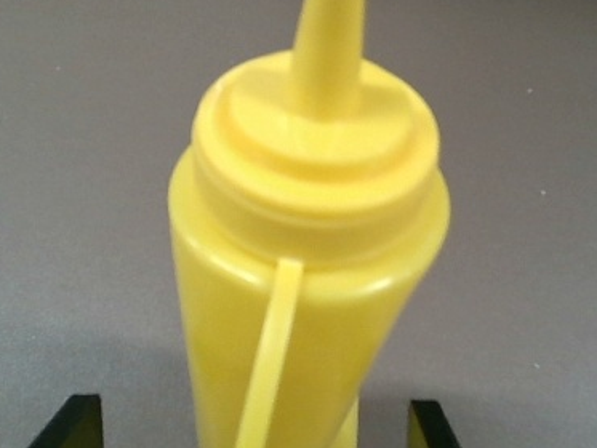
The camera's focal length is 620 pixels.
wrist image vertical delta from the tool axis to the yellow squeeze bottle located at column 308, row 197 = Up by 6.7 centimetres
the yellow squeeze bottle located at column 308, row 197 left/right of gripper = Right
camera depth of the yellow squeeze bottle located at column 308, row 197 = 9.5 centimetres
